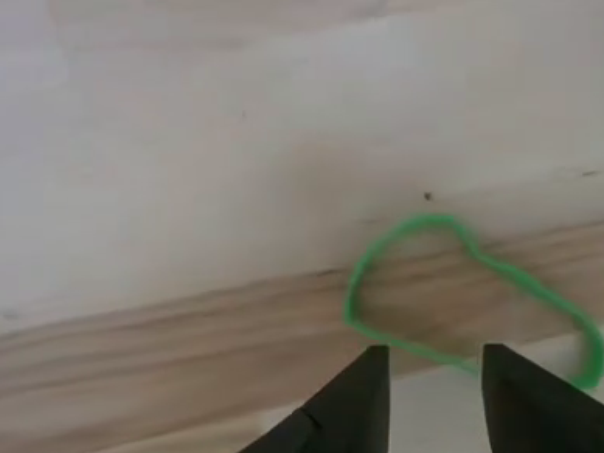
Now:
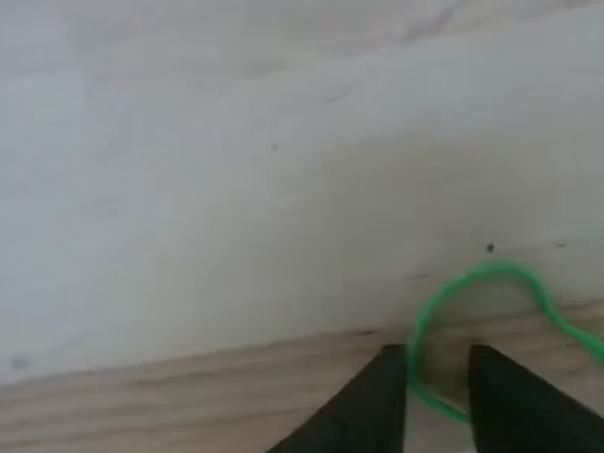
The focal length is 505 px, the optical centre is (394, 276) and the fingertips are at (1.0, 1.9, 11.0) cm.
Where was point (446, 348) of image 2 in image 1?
[387, 285]
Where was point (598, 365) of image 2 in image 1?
[520, 292]
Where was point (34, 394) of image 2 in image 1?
[25, 342]
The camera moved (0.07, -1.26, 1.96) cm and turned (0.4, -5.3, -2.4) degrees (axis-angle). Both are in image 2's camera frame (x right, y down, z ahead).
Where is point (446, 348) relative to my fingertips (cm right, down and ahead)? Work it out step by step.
Same point in image 1: (387, 285)
Lens distortion: small
Without the rotation = (387, 285) rotated by (-0.4, 5.3, 2.4) degrees = (433, 289)
Shift in y = 289 - 348 = -59 px
Pixels from centre = 289 - 276 = 13 px
Depth = (focal length × move down - pixels from centre × move ahead) / shift = (505 × (-1.26) - 13 × 1.96) / (-59) = (-636.3 - 25.48) / (-59) = -661.78 / (-59) = 11.2 cm
Right of the camera = (x - centre x) × depth / focal length = (446 - 394) × 11.2 / 505 = 1.2 cm
Down from the camera = (y - centre y) × depth / focal length = (348 - 276) × 11.2 / 505 = 1.6 cm
Offset = (right, down, depth) - fingertips = (1.2, 1.6, 11.2) - (1.0, 1.9, 11.0) = (0.2, -0.3, 0.2) cm
Is that point where the fingertips would close? yes
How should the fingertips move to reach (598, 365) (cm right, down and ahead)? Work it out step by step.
Same point in image 1: (520, 292)
Lens distortion: small
Without the rotation = (520, 292) rotated by (-0.4, 5.3, 2.4) degrees = (570, 302)
Shift in y = 302 - 365 = -63 px
Pixels from centre = 302 - 276 = 26 px
Depth = (focal length × move down - pixels from centre × move ahead) / shift = (505 × (-1.26) - 26 × 1.96) / (-63) = (-636.3 - 50.96) / (-63) = -687.26 / (-63) = 10.9 cm
Right of the camera = (x - centre x) × depth / focal length = (598 - 394) × 10.9 / 505 = 4.4 cm
Down from the camera = (y - centre y) × depth / focal length = (365 - 276) × 10.9 / 505 = 1.9 cm
Offset = (right, down, depth) - fingertips = (4.4, 1.9, 10.9) - (1.0, 1.9, 11.0) = (3.4, 0.0, -0.1) cm
Is that point where the fingertips would close? maybe
